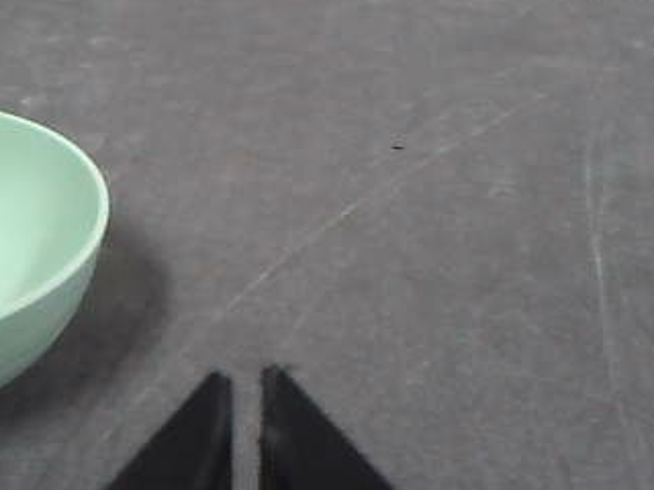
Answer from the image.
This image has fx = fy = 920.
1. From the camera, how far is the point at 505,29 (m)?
0.628 meters, roughly.
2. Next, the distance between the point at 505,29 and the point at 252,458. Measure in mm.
They're about 426 millimeters apart.
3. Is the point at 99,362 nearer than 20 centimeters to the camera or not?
no
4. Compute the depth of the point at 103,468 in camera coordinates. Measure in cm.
It's roughly 27.6 centimeters from the lens.
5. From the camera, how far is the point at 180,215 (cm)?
39.2 centimeters or so.
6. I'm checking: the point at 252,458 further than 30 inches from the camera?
no
